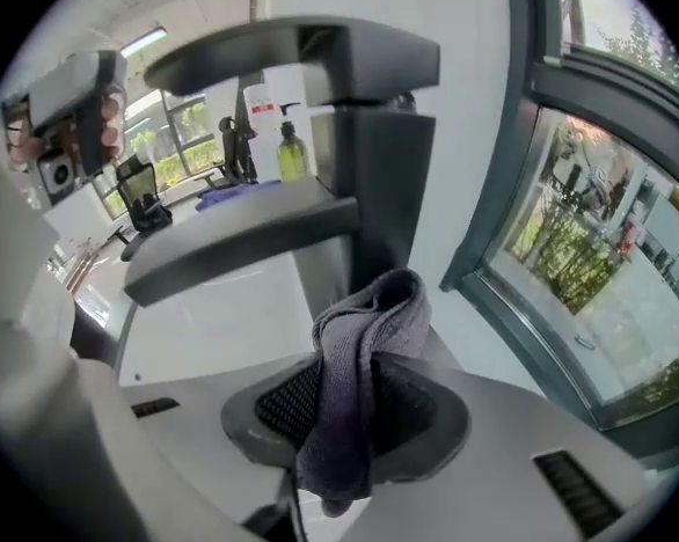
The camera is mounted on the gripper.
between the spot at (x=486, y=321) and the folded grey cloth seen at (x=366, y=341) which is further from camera the spot at (x=486, y=321)
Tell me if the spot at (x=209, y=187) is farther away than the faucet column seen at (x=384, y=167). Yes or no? yes
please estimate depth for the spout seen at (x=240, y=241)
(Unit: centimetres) about 5.7 centimetres
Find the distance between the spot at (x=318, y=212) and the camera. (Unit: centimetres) about 6.1 centimetres
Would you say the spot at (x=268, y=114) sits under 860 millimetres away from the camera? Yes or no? no
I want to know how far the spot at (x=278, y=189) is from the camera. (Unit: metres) about 0.079 metres
